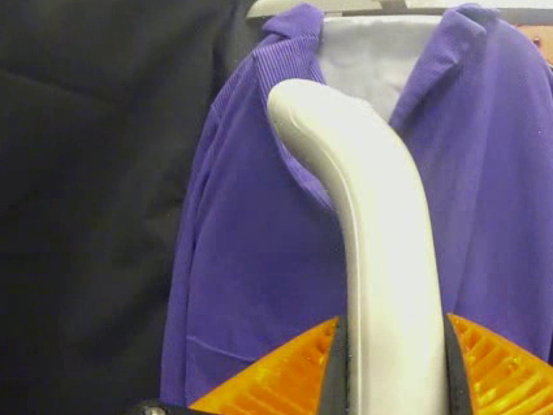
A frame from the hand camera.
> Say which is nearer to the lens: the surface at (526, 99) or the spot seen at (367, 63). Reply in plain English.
The surface at (526, 99), I think.
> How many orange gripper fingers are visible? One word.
Two
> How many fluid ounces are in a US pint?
There are 16 US fluid ounces in a US pint.
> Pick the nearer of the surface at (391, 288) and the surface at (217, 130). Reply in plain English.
I'd say the surface at (391, 288).
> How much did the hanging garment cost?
I can't tell the garment's price from the photo.
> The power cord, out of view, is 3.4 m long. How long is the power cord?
3.4 m
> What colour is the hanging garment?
The hanging garment is purple.
